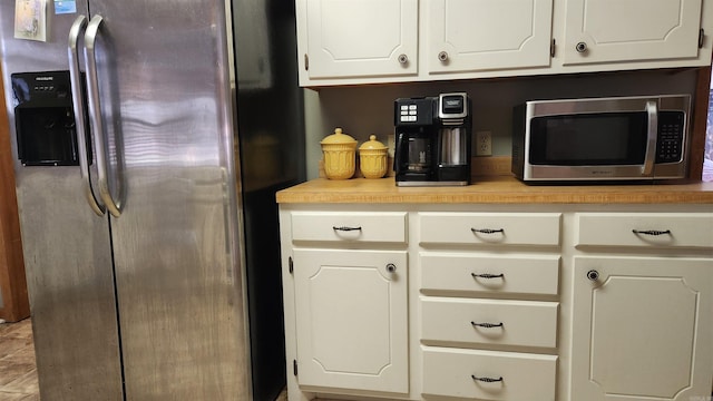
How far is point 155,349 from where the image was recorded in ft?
5.47

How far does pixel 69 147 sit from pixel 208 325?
0.82 meters

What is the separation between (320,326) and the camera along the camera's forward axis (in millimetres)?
1706

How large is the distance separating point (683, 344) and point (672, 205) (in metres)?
0.47

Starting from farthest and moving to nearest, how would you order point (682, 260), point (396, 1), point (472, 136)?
1. point (472, 136)
2. point (396, 1)
3. point (682, 260)

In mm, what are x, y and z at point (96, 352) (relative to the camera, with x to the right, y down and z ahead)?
(-996, 582, 1724)

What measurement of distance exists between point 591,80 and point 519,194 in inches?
32.7

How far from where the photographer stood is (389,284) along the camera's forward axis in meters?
1.63

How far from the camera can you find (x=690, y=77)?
189 cm

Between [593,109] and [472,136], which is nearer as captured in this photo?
[593,109]

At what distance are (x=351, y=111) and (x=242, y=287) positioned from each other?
1029 millimetres

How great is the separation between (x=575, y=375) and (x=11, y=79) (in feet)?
7.41

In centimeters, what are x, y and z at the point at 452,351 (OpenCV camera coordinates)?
(35, 55, 163)

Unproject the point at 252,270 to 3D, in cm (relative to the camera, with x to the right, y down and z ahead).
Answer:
(-39, 26, 167)

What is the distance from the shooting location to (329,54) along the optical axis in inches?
72.9

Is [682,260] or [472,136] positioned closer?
[682,260]

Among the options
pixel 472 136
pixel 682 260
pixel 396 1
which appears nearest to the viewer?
pixel 682 260

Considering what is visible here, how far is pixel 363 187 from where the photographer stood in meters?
1.75

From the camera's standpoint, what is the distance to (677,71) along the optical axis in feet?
6.14

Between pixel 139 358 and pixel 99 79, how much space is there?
40.1 inches

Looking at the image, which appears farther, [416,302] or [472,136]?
[472,136]

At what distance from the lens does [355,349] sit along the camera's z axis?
1.69 metres

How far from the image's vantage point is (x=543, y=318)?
1549 millimetres
